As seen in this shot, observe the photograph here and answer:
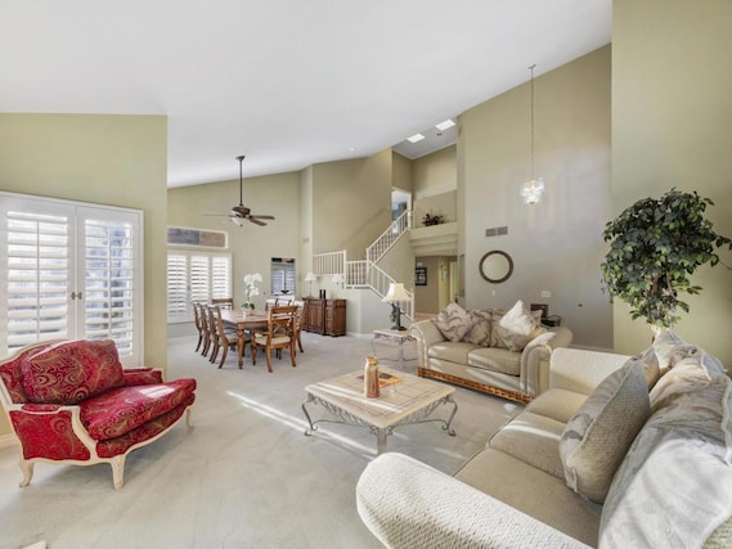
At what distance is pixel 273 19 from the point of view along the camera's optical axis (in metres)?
2.60

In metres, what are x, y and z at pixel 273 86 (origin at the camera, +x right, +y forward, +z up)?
(-1.04, 3.59, 2.12)

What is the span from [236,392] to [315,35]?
151 inches

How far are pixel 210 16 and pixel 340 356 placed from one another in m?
4.60

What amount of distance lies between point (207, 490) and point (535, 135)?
7258 millimetres

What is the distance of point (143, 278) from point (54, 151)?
131 cm

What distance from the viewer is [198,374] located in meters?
4.44

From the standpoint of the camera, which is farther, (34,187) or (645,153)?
(645,153)

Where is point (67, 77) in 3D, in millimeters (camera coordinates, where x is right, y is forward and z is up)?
(-2330, 2505, 1538)

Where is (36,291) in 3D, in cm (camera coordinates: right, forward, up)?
(-270, 263, -14)

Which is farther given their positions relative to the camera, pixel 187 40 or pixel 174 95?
pixel 174 95

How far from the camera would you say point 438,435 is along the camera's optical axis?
8.89ft

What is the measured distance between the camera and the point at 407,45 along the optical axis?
359cm

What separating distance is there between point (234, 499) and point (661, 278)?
13.3 ft

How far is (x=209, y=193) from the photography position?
299 inches

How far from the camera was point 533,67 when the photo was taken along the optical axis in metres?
5.50

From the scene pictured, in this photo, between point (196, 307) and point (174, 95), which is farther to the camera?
point (196, 307)

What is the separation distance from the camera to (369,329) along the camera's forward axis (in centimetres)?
752

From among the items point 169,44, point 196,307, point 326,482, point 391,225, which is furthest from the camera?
point 391,225

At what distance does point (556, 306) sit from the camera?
599 centimetres

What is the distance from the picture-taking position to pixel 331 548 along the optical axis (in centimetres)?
161

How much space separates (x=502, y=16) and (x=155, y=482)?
18.1ft

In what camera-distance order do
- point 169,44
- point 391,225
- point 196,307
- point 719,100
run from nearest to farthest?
point 169,44, point 719,100, point 196,307, point 391,225
